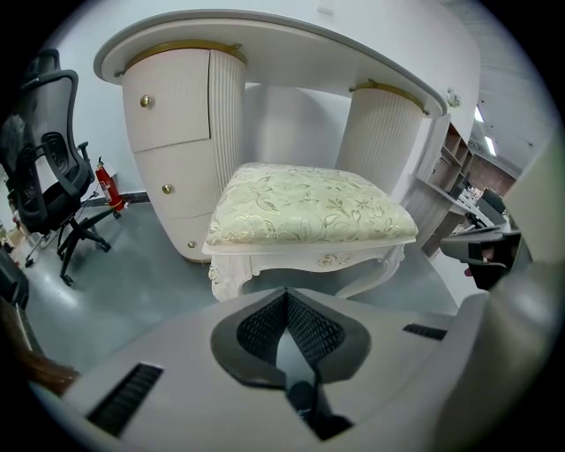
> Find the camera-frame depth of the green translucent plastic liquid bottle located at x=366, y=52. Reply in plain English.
This photo doesn't show any green translucent plastic liquid bottle.
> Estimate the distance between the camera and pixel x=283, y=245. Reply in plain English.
Measured from the camera, pixel x=283, y=245 is 14.5 cm away.
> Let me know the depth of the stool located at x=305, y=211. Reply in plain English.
Measured from the camera, the stool located at x=305, y=211 is 15.4 cm away.
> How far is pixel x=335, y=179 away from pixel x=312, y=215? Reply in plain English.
Between pixel x=335, y=179 and pixel x=312, y=215, the distance is 14.6 cm.
